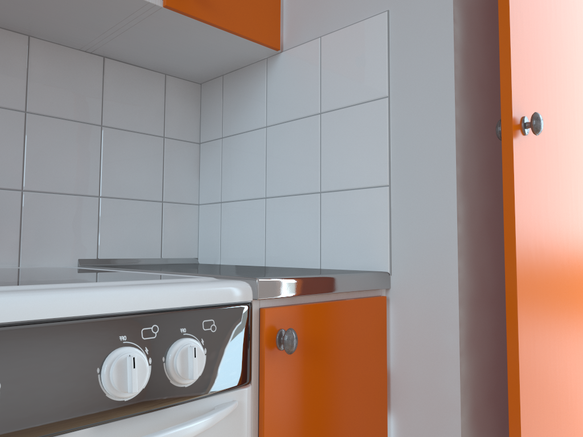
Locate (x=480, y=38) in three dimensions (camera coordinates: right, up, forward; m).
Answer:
(0.42, 0.36, 1.04)

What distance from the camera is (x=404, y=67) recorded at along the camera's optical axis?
1.03 metres

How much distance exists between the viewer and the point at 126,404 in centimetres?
60

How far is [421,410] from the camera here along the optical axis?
3.16 feet

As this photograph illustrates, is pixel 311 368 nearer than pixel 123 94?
Yes

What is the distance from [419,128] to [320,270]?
13.8 inches

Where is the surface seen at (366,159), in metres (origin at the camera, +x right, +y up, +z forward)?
(0.19, 0.11, 1.08)

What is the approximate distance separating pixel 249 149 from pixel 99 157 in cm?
39

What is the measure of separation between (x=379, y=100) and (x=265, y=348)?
1.90ft

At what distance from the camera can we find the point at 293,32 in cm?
127

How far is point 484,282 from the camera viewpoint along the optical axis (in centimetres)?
100

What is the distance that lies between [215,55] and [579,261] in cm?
97

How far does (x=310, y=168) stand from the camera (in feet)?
3.93

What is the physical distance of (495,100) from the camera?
3.54ft

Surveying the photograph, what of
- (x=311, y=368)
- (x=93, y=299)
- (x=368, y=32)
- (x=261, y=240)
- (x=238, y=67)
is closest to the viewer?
(x=93, y=299)

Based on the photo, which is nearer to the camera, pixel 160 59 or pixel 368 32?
pixel 368 32

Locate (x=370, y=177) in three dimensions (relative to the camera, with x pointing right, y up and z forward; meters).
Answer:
(0.20, 0.08, 1.07)

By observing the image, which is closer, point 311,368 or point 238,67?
point 311,368

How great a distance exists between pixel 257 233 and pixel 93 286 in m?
0.71

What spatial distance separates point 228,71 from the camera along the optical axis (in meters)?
1.44

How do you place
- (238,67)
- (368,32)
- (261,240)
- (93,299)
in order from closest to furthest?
(93,299), (368,32), (261,240), (238,67)

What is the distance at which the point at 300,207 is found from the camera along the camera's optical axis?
47.7 inches

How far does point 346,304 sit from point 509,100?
0.45 m
